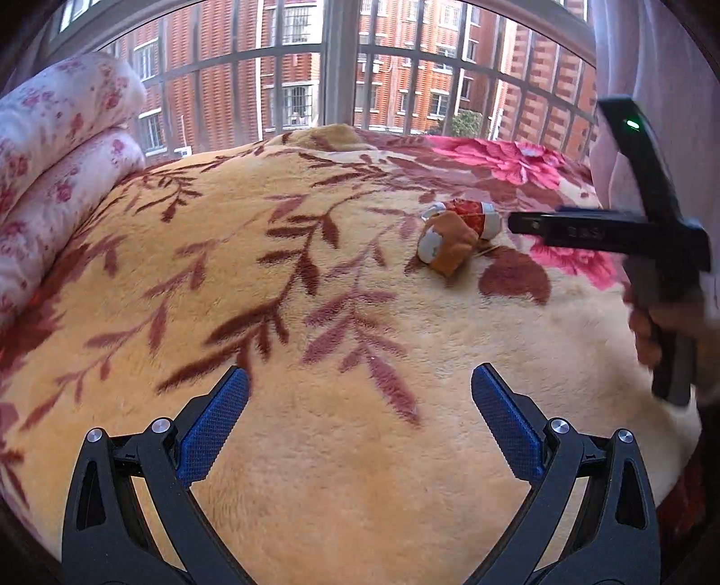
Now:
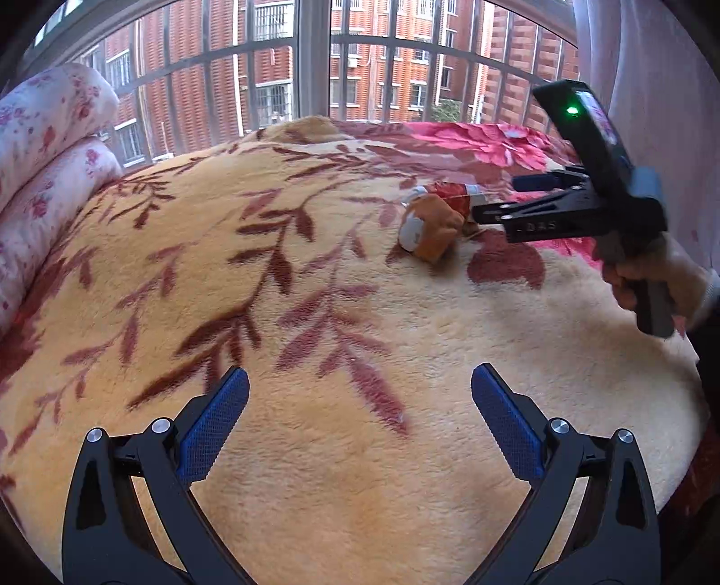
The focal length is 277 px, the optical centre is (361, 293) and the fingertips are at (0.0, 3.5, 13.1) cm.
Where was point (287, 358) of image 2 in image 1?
[313, 353]
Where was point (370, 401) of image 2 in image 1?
[387, 394]
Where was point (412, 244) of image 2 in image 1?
[430, 256]
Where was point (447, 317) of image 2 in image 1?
[457, 326]
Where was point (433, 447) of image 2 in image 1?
[440, 437]
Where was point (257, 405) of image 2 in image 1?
[284, 394]
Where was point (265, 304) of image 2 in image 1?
[293, 303]
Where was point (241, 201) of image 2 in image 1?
[269, 204]
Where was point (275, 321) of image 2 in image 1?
[302, 319]
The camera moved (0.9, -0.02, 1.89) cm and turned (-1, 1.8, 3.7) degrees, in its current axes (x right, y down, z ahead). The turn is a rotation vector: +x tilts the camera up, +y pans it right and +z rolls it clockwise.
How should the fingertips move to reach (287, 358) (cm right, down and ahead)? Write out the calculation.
In image 1: (313, 353)
Lens distortion: small
Corrected for the turn = (313, 353) rotated by (1, -1.8, -3.7) degrees = (308, 352)
Parallax in x = 308 - 287 = 21 px
Pixels from centre = 308 - 361 = -53 px
Depth = (focal length * move right - pixels from centre * move ahead) / parallax = (277 * 0.9 - (-53) * 1.89) / 21 = (249.3 - (-100.17)) / 21 = 349.47 / 21 = 16.6 cm
Right of the camera ≈ -4.6 cm
Down from the camera ≈ 4.1 cm
From the fingertips = (right, down, depth) - fingertips = (-4.6, 4.1, 16.6) - (0.0, 3.5, 13.1) = (-4.6, 0.6, 3.5) cm
Would closing now pinch that exact spot? no
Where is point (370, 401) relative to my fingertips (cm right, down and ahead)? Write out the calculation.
In image 1: (387, 394)
Lens distortion: too large to triangulate
Depth ≈ 13.5 cm
Right of the camera ≈ 0.4 cm
Down from the camera ≈ 5.5 cm
From the fingertips = (right, down, depth) - fingertips = (0.4, 5.5, 13.5) - (0.0, 3.5, 13.1) = (0.4, 2.0, 0.4) cm
Would closing now pinch that exact spot? no
